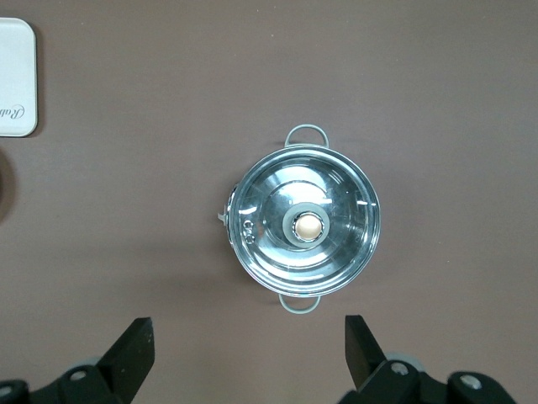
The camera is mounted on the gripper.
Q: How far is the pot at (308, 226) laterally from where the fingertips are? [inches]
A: 2.7 inches right.
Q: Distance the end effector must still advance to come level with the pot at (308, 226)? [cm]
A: 31.0 centimetres.
